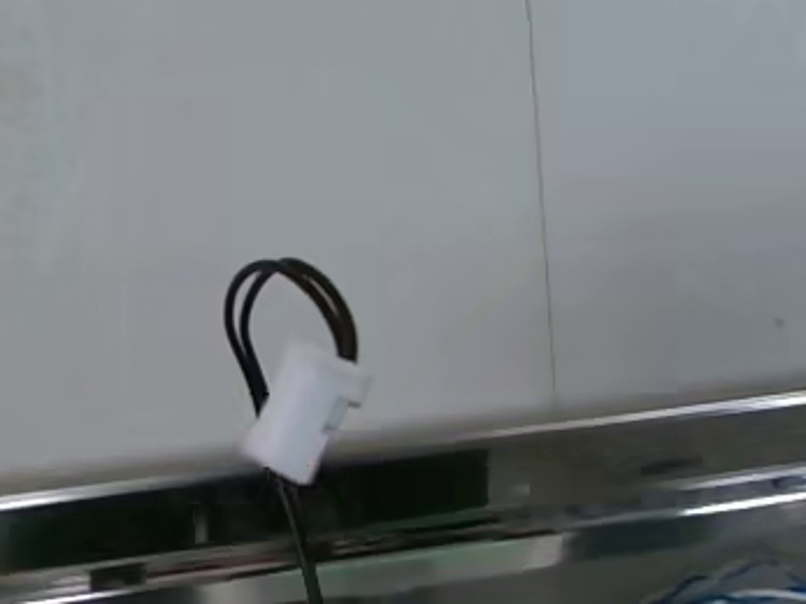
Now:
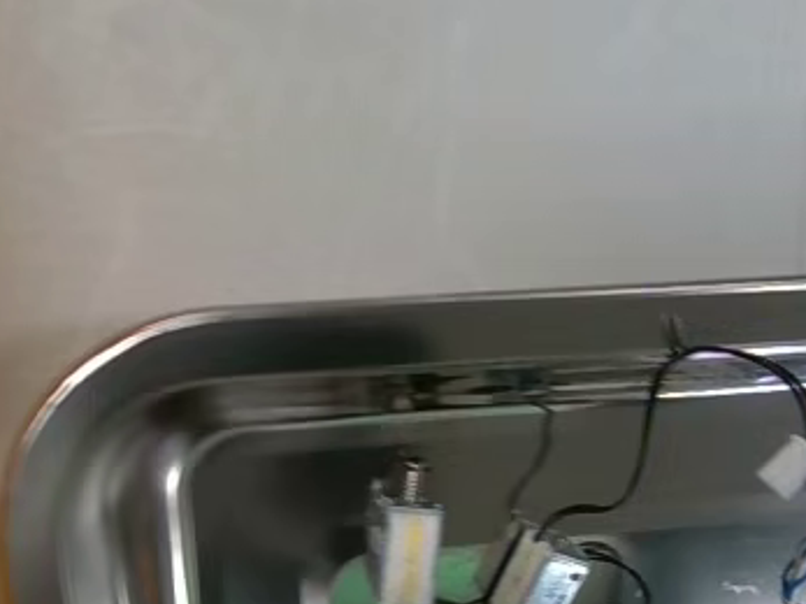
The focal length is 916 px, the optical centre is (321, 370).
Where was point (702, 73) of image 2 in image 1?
[398, 185]
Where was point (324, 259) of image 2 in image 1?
out of view
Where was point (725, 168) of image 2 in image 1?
[443, 290]
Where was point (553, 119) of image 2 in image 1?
[227, 252]
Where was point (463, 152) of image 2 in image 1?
[125, 297]
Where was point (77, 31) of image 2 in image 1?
out of view
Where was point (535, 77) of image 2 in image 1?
[198, 207]
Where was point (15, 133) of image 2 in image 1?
out of view
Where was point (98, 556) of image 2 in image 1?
out of view
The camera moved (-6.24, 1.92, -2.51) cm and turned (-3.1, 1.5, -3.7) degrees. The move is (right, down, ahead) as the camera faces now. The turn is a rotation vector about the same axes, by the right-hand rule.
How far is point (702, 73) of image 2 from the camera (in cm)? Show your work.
Same point in image 1: (398, 185)
Lens distortion: small
Without the rotation = (398, 185) rotated by (3.1, -1.5, 3.7) degrees = (388, 138)
Parallax in x = 388 − 702 = -314 px
Pixels from centre = 388 − 321 = 67 px
Depth = (focal length × move right − pixels from centre × move ahead) ÷ parallax = (916 × (-6.24) − 67 × (-2.51)) ÷ (-314) = (-5715.84 − (-168.17)) ÷ (-314) = -5547.67 ÷ (-314) = 17.7 cm
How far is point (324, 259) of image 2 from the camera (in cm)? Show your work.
Same point in image 1: out of view, so can't triangulate
Estimated depth ≈ 17.7 cm
